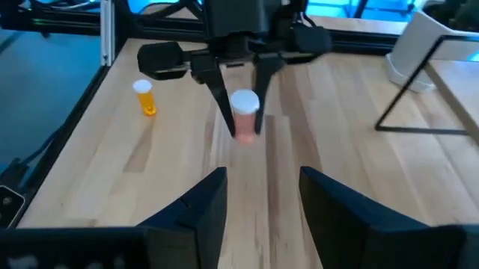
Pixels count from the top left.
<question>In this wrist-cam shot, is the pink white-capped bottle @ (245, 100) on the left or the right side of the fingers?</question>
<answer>left</answer>
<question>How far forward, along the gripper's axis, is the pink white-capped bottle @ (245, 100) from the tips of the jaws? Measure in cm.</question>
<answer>12.8</answer>
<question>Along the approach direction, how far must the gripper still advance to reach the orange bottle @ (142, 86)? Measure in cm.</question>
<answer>28.7</answer>
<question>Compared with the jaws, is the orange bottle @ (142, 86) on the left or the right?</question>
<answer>left</answer>
